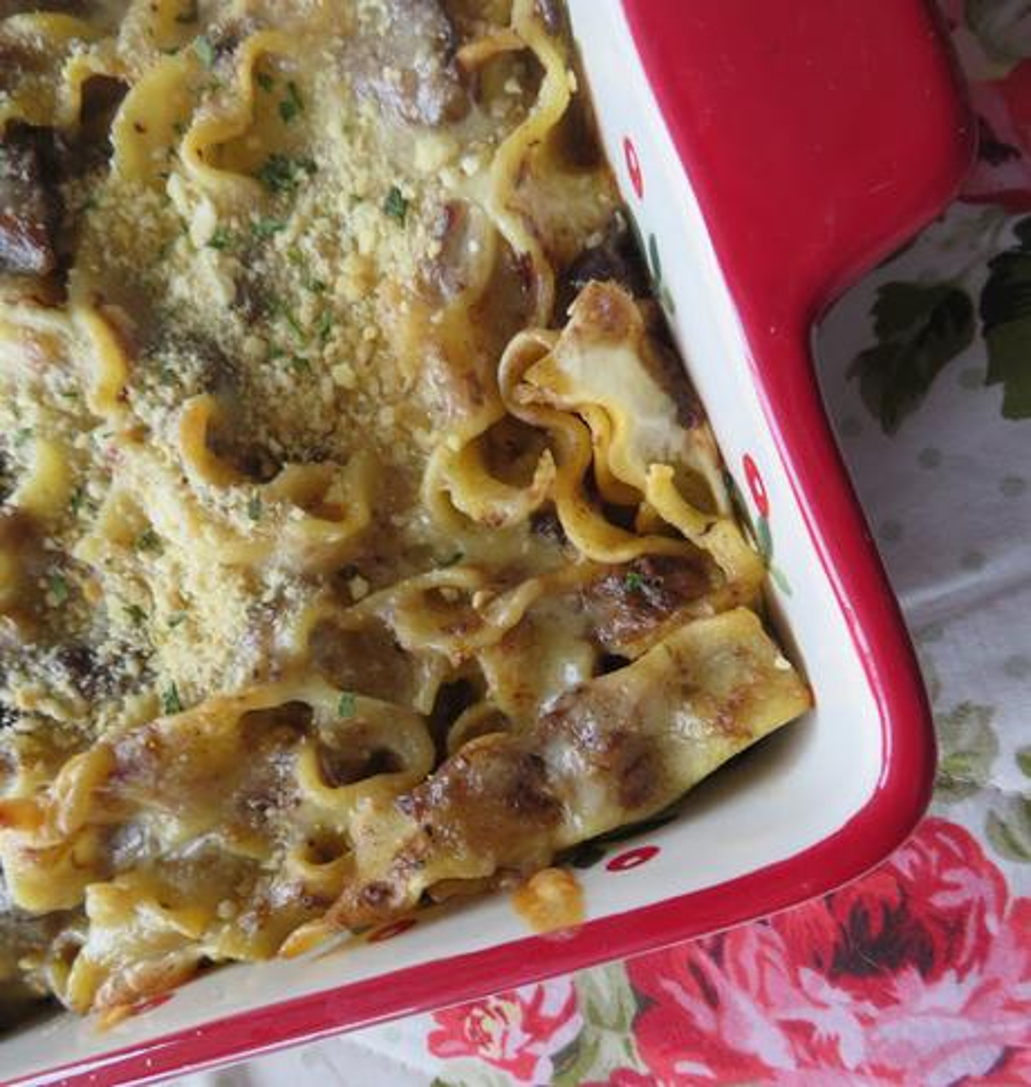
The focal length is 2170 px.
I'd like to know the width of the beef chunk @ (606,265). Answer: 2 centimeters
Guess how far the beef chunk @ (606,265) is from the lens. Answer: 46 centimeters
